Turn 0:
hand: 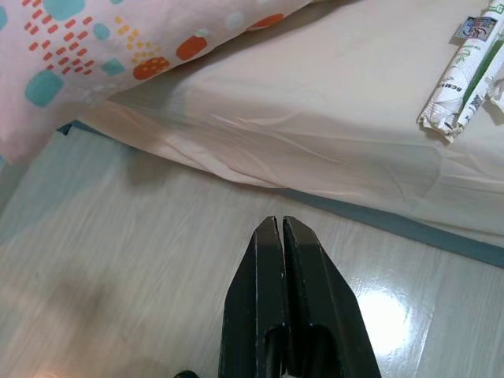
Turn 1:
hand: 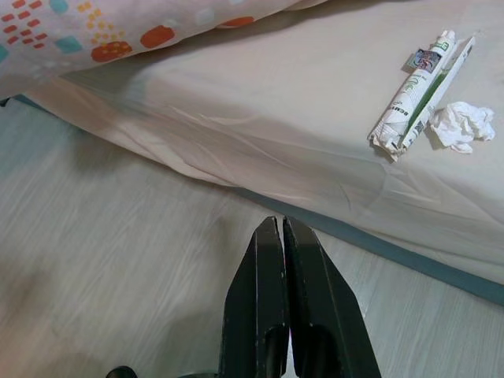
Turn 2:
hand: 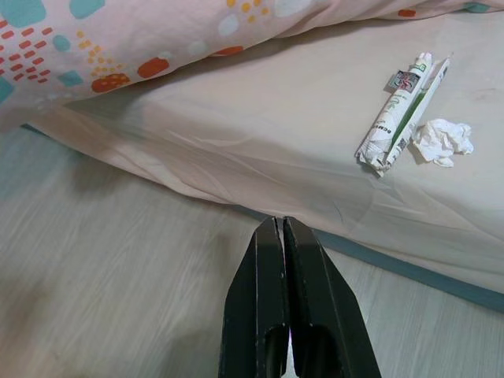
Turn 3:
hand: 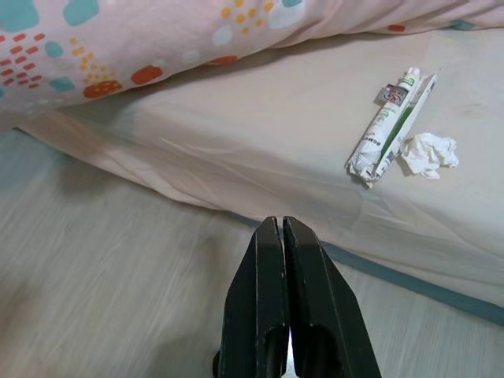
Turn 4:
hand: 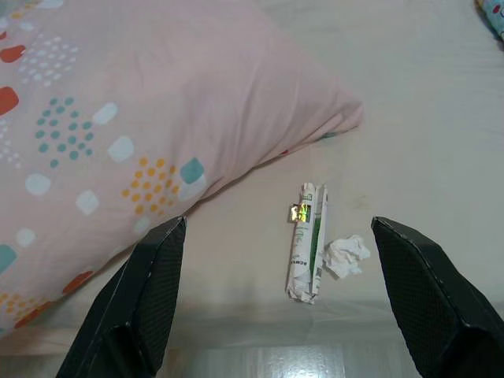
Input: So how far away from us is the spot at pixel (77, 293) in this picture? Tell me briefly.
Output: Maybe 12.5 inches.
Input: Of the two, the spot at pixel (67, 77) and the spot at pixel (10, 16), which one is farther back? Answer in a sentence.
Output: It would be the spot at pixel (10, 16).
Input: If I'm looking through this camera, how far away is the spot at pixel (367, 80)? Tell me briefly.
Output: Looks like 18.1 inches.
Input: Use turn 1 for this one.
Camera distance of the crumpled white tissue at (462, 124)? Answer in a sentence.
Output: I'd estimate 10.4 inches.
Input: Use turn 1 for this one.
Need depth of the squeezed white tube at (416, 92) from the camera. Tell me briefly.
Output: 10.9 inches from the camera.
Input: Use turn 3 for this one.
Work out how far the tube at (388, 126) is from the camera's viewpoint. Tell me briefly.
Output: 12.0 inches, roughly.
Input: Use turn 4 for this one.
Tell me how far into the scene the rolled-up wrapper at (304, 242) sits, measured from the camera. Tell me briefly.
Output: 13.5 inches from the camera.
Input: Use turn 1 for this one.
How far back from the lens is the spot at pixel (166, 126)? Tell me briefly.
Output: Depth: 16.6 inches.
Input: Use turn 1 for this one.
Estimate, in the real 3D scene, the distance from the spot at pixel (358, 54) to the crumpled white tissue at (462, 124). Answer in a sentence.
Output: I'd say 4.5 inches.
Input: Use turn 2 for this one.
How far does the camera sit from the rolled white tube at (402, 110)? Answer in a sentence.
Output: The depth is 11.7 inches.
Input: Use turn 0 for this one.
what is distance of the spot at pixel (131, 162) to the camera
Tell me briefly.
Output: Around 34.5 inches.
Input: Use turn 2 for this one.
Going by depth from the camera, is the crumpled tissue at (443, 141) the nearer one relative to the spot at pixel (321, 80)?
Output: Yes
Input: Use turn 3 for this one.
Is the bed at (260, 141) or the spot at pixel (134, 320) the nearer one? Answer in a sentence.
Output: That's the bed at (260, 141).
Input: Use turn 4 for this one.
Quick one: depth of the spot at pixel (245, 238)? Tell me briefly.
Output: Looks like 13.9 inches.
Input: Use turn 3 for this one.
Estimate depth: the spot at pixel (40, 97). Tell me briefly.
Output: Somewhere near 11.3 inches.
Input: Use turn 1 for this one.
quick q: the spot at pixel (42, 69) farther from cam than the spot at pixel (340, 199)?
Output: No
